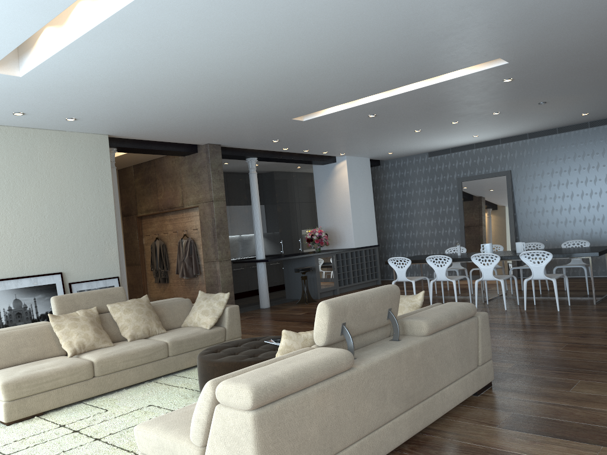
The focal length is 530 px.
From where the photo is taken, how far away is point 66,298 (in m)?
5.35

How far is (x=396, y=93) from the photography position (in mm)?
6685

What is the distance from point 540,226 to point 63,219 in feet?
29.3

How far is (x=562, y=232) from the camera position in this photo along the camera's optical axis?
10516 mm

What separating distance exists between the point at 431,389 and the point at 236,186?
32.5 feet

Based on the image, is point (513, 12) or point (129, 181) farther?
point (129, 181)

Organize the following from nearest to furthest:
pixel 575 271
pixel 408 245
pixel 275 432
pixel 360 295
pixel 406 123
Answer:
1. pixel 275 432
2. pixel 360 295
3. pixel 406 123
4. pixel 575 271
5. pixel 408 245

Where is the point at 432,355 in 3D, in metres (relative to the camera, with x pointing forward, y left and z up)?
(3.44, -0.84, -0.84)

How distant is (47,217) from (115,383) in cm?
284

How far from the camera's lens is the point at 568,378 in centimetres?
416

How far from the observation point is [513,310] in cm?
737

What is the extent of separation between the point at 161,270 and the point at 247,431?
7.95 m

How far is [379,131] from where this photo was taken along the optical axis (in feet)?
30.0

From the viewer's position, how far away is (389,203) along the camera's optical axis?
13123 mm

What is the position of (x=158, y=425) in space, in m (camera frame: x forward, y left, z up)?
(2.81, 0.78, -1.06)

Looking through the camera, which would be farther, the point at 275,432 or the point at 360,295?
the point at 360,295

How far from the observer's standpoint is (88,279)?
7.05m

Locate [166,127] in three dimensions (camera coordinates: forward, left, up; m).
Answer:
(7.30, 1.91, 1.40)

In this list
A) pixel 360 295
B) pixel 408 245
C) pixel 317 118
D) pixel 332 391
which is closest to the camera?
pixel 332 391

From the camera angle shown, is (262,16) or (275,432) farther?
(262,16)

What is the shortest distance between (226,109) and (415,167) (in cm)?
699

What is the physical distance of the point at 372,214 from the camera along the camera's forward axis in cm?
1230

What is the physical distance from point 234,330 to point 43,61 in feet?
10.9
